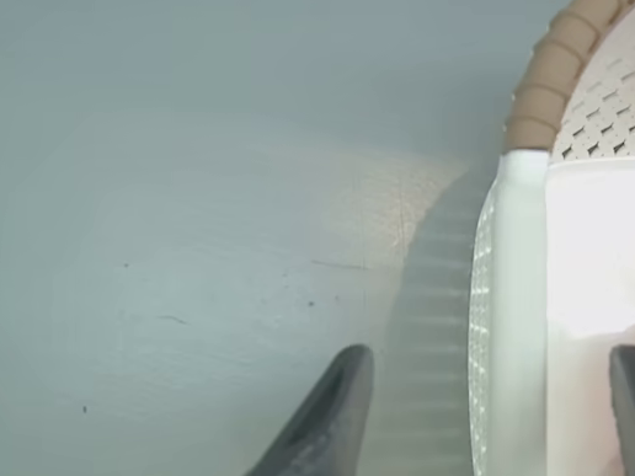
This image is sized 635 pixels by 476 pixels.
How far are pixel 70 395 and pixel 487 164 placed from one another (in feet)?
0.58

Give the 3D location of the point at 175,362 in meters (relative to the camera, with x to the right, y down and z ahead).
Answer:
(-0.051, 0.046, 0.237)

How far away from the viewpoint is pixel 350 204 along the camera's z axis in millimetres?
244

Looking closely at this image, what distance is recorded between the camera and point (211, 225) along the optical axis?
24.5cm

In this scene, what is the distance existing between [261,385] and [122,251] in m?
0.07

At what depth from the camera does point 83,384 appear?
237 mm

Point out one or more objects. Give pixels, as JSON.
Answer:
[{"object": "handle", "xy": [513, 429]}]

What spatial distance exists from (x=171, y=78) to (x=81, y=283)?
8.1 centimetres

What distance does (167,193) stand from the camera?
24.6cm

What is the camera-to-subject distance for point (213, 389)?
0.771 ft

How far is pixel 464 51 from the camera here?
0.25 m

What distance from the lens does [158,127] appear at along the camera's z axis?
9.81 inches

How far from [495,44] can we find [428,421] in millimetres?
154

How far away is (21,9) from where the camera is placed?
0.829 ft

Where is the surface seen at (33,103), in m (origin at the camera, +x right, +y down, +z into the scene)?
(-0.095, -0.045, 0.250)
